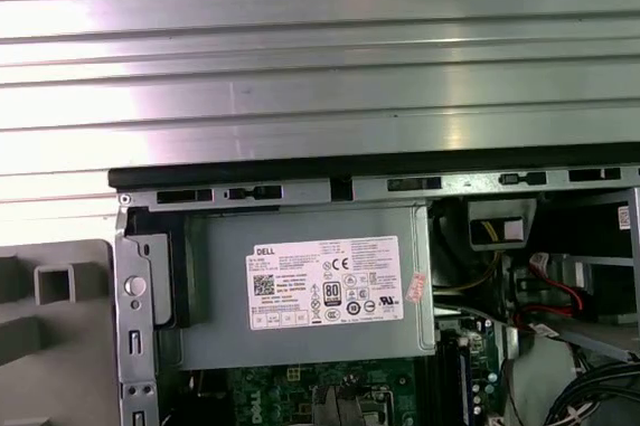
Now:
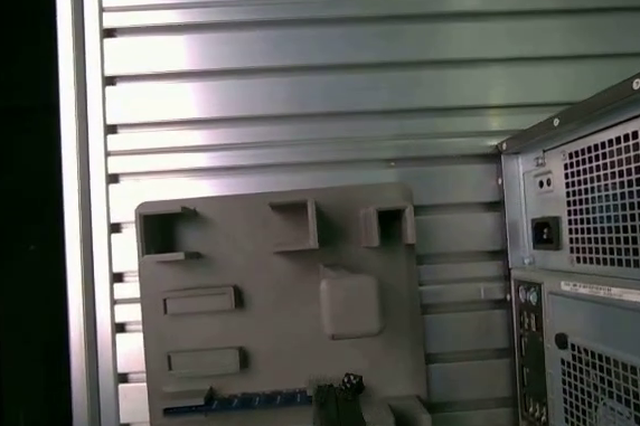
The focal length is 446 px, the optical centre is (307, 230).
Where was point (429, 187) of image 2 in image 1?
hidden
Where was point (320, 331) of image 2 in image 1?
[20, 377]
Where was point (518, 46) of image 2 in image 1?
[219, 104]
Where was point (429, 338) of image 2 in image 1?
hidden
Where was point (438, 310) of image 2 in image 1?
hidden
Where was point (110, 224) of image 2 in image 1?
out of view
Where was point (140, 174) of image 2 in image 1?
out of view
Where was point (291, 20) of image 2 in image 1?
[3, 84]
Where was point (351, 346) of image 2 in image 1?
[49, 391]
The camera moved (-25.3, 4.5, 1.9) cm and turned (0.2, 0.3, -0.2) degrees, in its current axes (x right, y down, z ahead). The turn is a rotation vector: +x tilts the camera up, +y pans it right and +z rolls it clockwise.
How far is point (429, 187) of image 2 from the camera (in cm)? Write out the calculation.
Same point in image 1: hidden, so can't triangulate
Depth ≈ 35.8 cm
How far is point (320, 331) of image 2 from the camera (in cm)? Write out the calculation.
Same point in image 1: (20, 377)
Lens distortion: small
With the camera's turn undone = (20, 377) rotated by (-0.2, -0.3, 0.2) degrees = (16, 378)
Parallax in x = 16 − 320 = -304 px
Pixels from centre = 16 − 307 = -291 px
Depth = (focal length × move right − pixels from centre × move ahead) / parallax = (446 × (-25.3) − (-291) × 1.9) / (-304) = (-11283.8 − (-552.9)) / (-304) = -10730.9 / (-304) = 35.3 cm
